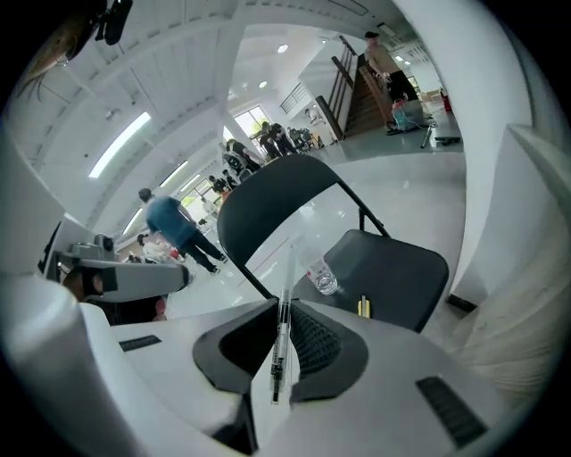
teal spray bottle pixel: No teal spray bottle in this image
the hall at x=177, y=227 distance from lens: 168 centimetres
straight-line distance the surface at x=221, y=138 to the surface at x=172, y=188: 212 centimetres
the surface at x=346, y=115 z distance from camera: 301 centimetres
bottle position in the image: x=322, y=277
